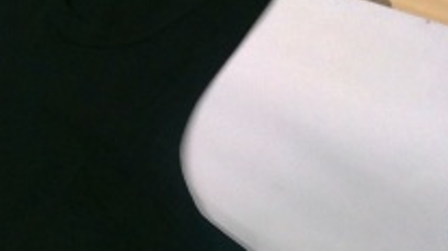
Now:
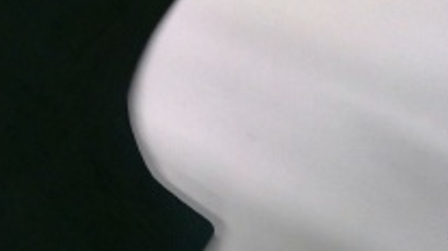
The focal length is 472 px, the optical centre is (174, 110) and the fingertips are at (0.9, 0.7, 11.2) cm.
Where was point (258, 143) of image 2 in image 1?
[286, 193]
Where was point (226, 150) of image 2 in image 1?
[260, 197]
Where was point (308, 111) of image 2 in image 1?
[324, 171]
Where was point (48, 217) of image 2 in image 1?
[115, 241]
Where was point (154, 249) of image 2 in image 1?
out of view
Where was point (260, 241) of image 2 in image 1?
out of view
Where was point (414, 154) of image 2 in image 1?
[406, 210]
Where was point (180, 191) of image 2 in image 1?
[223, 227]
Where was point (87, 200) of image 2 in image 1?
[148, 230]
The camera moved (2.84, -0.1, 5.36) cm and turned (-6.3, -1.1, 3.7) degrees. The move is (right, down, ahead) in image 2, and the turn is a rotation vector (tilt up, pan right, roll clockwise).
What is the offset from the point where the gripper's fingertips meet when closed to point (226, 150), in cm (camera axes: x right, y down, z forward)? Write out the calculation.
Match in image 1: (260, 197)
Lens distortion: small
Without the rotation = (260, 197) rotated by (6.3, 1.1, -3.7) degrees = (272, 139)
Disparity in x = 272 - 226 = 46 px
Pixels from centre = 272 - 174 = 98 px
Depth = (focal length × move right - pixels from centre × move ahead) / disparity = (472 × 2.84 - 98 × 5.36) / 46 = (1340.48 - 525.28) / 46 = 815.2 / 46 = 17.7 cm
Right of the camera = (x - centre x) × depth / focal length = (226 - 174) × 17.7 / 472 = 1.9 cm
Down from the camera = (y - centre y) × depth / focal length = (150 - 110) × 17.7 / 472 = 1.5 cm
Offset = (right, down, depth) - fingertips = (1.9, 1.5, 17.7) - (0.9, 0.7, 11.2) = (1.0, 0.8, 6.5) cm
Between the fingers? no
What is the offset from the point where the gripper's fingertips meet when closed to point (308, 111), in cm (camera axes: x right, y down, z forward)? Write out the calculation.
Match in image 1: (324, 171)
Lens distortion: small
Without the rotation = (324, 171) rotated by (6.3, 1.1, -3.7) degrees = (335, 109)
Disparity in x = 335 - 308 = 27 px
Pixels from centre = 335 - 174 = 161 px
Depth = (focal length × move right - pixels from centre × move ahead) / disparity = (472 × 2.84 - 161 × 5.36) / 27 = (1340.48 - 862.96) / 27 = 477.52 / 27 = 17.7 cm
Right of the camera = (x - centre x) × depth / focal length = (308 - 174) × 17.7 / 472 = 5.0 cm
Down from the camera = (y - centre y) × depth / focal length = (111 - 110) × 17.7 / 472 = 0.0 cm
Offset = (right, down, depth) - fingertips = (5.0, 0.0, 17.7) - (0.9, 0.7, 11.2) = (4.1, -0.7, 6.5) cm
Between the fingers? no
